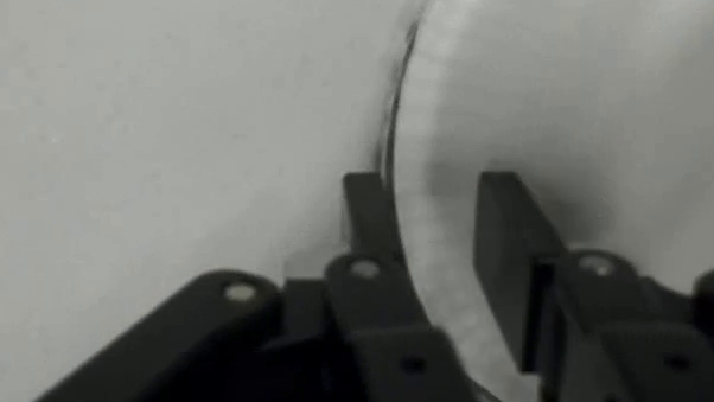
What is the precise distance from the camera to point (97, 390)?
0.328 feet

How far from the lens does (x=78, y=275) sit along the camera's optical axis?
18.1 centimetres

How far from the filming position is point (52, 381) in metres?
0.184

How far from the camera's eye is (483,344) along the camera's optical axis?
188mm

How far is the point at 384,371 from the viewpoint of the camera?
0.099m

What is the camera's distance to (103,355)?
107 millimetres

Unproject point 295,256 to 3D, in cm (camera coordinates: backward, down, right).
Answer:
(-19.9, 1.2, -1.4)

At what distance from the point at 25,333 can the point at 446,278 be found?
0.290 feet

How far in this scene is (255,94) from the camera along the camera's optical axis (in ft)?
0.610

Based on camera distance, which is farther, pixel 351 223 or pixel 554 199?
pixel 554 199

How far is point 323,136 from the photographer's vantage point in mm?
194

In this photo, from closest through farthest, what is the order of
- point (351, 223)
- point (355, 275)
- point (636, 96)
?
point (355, 275) → point (351, 223) → point (636, 96)

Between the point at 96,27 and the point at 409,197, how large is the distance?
73 millimetres

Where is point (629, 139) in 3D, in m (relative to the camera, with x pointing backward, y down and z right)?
(-0.178, -0.013, 0.054)

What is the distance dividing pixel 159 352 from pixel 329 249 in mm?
97

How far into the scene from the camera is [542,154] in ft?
0.583

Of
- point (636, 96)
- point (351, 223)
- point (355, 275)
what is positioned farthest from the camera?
point (636, 96)

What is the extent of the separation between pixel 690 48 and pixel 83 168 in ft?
0.407

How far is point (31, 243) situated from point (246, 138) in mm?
50

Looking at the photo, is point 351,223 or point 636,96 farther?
point 636,96

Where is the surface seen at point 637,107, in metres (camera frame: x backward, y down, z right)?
(-0.176, -0.019, 0.055)

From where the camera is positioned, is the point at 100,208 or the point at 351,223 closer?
the point at 351,223
